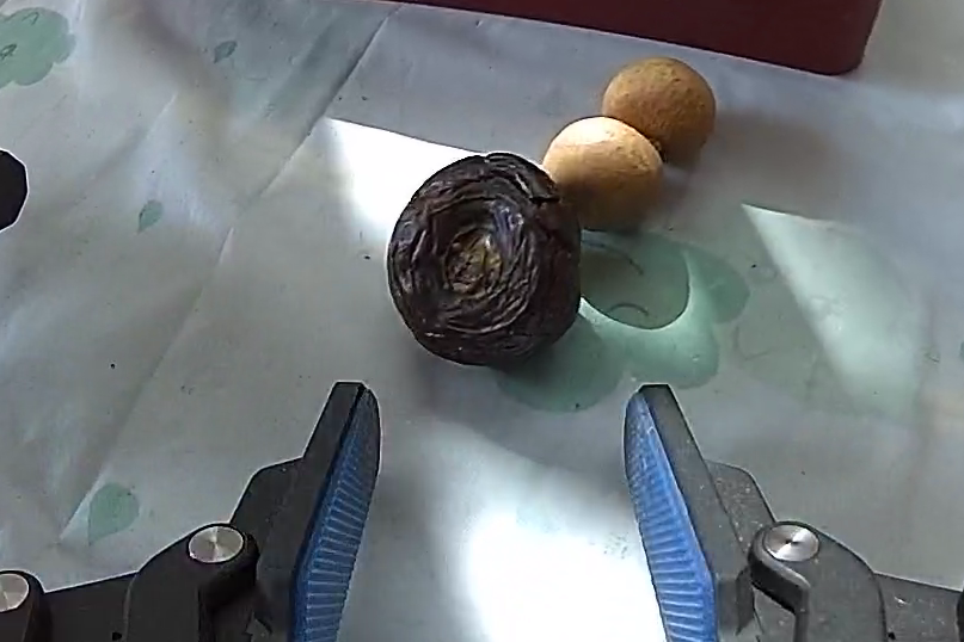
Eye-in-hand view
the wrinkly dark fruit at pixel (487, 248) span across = 3.5 cm
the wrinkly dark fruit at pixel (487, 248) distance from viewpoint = 12.8 cm
